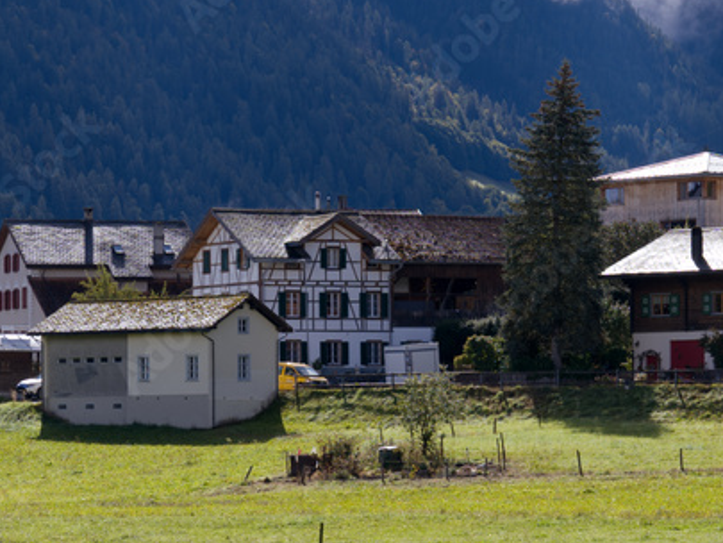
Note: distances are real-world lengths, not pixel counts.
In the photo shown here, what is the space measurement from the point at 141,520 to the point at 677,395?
37191mm

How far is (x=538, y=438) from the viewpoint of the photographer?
68.1 metres

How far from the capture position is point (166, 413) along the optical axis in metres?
79.0

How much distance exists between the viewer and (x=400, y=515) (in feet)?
144

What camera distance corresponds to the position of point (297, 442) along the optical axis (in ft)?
229

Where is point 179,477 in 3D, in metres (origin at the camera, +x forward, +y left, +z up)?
(59.20, 6.45, -7.31)

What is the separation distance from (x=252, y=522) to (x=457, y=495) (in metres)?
8.38

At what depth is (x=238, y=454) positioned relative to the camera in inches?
2606

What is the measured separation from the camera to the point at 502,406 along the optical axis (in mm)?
79347

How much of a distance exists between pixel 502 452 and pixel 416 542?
72.4 feet

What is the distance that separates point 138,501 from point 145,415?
28203mm

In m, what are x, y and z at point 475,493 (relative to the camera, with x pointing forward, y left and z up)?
(49.49, -3.39, -6.60)

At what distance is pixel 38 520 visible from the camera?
4495 centimetres

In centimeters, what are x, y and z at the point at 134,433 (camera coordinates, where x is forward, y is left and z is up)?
(7660, 1038, -741)

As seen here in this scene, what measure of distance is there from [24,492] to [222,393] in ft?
74.4

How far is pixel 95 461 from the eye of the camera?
219 ft

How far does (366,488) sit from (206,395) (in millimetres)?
26887

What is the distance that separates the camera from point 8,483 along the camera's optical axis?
199 feet
